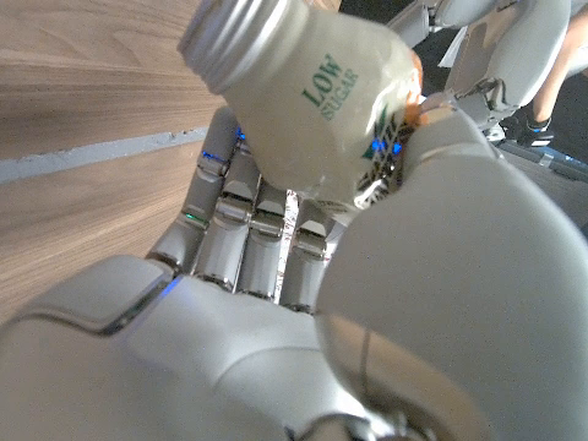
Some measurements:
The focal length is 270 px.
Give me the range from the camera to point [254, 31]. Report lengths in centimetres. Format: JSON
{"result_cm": 8.1}

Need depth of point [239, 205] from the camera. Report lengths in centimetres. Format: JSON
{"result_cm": 10.8}

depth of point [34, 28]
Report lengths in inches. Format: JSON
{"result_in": 6.7}

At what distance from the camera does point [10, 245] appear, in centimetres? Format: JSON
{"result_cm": 20.4}

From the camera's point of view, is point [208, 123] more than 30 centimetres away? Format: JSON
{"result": true}

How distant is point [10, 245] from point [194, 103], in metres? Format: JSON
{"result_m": 0.256}

